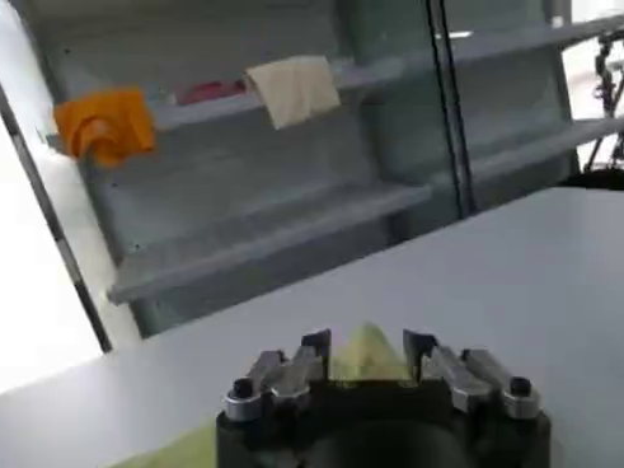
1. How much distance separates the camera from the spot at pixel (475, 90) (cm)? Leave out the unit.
146.5
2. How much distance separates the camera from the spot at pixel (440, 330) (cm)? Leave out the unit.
36.0
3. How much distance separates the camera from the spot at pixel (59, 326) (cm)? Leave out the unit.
152.7
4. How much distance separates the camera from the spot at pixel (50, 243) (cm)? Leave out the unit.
146.7
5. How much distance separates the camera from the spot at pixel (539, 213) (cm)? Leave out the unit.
58.0
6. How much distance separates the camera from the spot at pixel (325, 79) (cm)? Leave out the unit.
108.0
